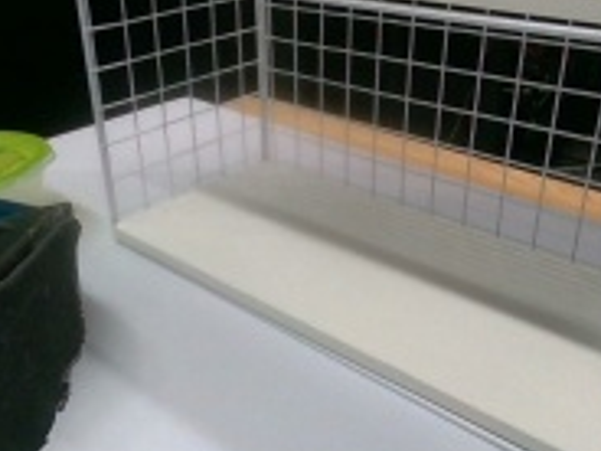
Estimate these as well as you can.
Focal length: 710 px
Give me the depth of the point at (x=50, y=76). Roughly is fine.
136 centimeters

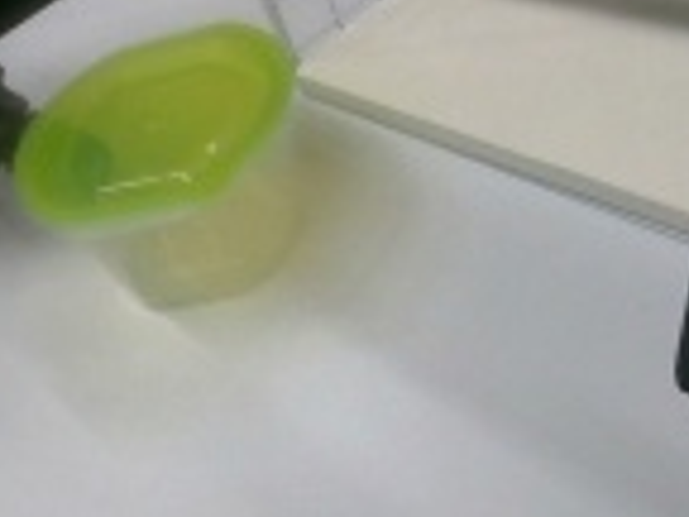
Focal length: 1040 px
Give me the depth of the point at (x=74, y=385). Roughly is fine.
36 centimeters

